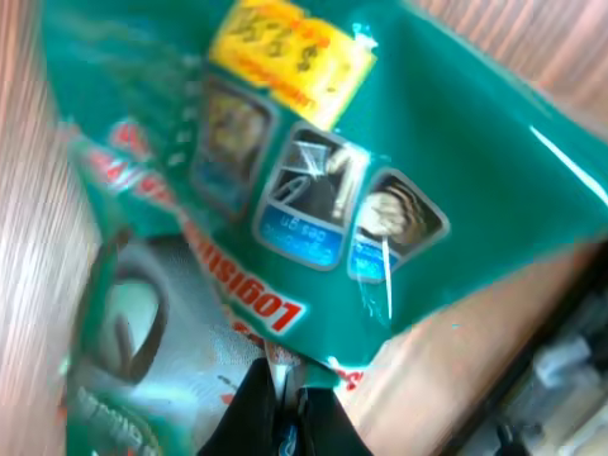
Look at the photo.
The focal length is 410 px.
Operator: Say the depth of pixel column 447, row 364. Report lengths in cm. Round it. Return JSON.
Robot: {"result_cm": 30}
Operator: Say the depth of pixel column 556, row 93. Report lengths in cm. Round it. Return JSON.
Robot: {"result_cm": 22}
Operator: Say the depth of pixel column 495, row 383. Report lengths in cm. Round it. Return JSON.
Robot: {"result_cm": 33}
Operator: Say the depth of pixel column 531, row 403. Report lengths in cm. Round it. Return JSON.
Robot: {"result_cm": 33}
